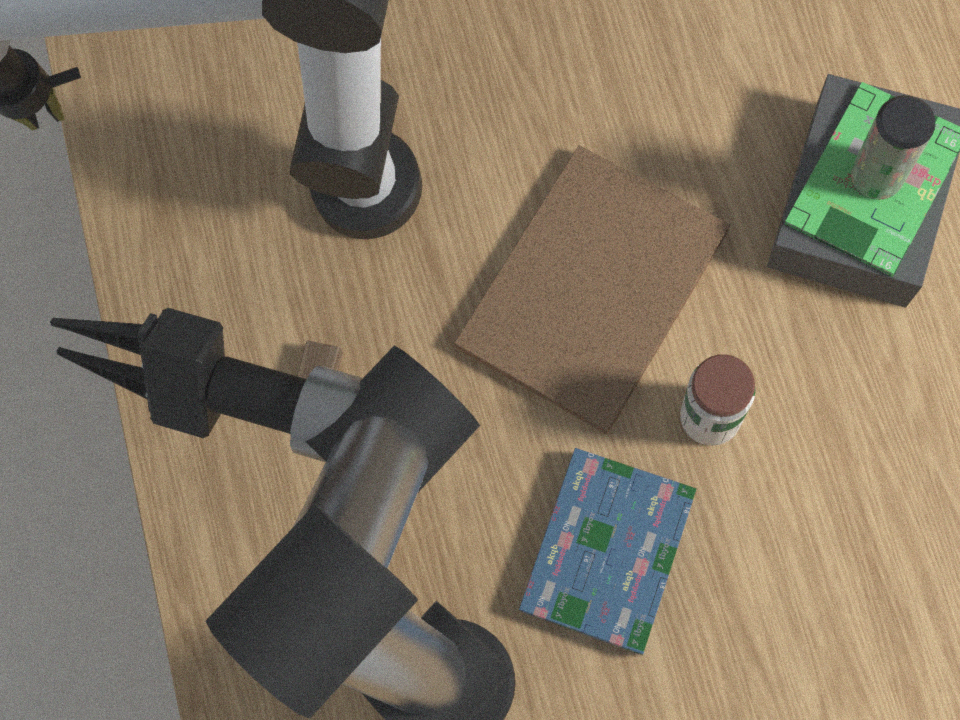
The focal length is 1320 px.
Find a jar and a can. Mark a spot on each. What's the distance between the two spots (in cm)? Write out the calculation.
Jar: pixel (717, 399), depth ≈ 122.3 cm
Can: pixel (892, 146), depth ≈ 120.4 cm
Offset across the image ≈ 27.9 cm
Depth offset = 122.3 − 120.4 = 1.9 cm
Distance = √(offset across the image² + depth offset²) = √(27.9² + 1.9²) = 28.0 cm
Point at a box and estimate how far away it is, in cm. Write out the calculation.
Location: (608, 551)
Opposite edges: (580, 632), (636, 468)
Size in pixels = √((636 − 580)² + (632 − 468)²) = 173 px
Physical size ≈ 17.2 cm
Distance from the camera = focal length × physical size ÷ size in pixels = 1320 × 17.2 ÷ 173 = 131.2 cm
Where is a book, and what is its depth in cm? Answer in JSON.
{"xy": [860, 215], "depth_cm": 132.3}
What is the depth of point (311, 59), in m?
1.10
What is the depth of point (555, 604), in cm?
130.4
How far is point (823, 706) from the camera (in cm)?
128.6
